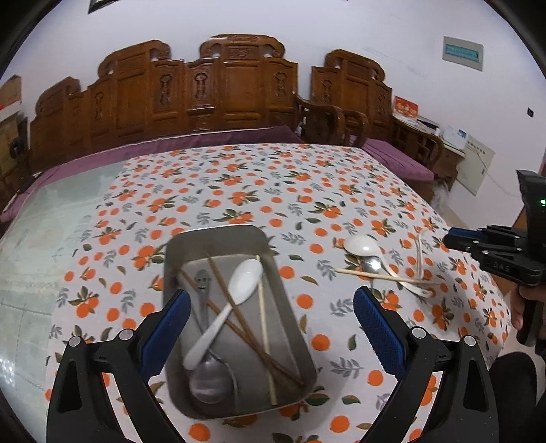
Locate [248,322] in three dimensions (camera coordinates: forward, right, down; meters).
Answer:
(0.219, -0.027, 0.101)

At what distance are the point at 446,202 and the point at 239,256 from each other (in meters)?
1.906

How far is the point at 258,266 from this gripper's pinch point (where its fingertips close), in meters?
0.126

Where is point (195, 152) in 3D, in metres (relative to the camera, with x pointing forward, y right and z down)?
(0.564, -0.231, -0.237)

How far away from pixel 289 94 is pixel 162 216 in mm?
1161

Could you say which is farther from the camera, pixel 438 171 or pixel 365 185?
pixel 438 171

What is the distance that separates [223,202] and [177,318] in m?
0.311

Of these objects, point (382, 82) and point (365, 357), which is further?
point (382, 82)

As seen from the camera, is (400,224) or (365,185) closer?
(400,224)

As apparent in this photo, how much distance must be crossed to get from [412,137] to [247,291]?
1.519 m

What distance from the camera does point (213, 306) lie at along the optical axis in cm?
22.7

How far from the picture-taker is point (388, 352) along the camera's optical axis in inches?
2.64

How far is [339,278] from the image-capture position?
27.6cm

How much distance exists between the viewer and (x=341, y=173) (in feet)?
1.727

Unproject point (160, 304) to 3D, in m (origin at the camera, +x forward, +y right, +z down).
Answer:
(0.221, -0.138, 0.090)

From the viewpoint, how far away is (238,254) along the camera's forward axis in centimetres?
28.8

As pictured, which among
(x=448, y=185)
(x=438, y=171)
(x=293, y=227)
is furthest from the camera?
(x=448, y=185)

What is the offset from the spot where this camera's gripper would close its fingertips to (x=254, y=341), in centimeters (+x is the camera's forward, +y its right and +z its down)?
(6.9, -1.9, 8.1)

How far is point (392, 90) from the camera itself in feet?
3.856

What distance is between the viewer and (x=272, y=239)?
322mm

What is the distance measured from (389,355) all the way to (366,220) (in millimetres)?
353

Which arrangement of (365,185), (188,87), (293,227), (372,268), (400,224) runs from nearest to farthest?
(372,268) < (293,227) < (400,224) < (365,185) < (188,87)

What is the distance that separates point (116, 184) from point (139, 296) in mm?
364

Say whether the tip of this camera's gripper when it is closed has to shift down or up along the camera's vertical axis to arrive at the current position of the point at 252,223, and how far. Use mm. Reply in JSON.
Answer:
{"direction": "up", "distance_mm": 49}

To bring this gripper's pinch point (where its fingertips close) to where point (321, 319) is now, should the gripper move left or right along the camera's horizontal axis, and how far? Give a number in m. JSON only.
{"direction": "right", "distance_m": 0.058}

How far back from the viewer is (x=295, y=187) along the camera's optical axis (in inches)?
17.51

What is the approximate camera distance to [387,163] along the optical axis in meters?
0.898
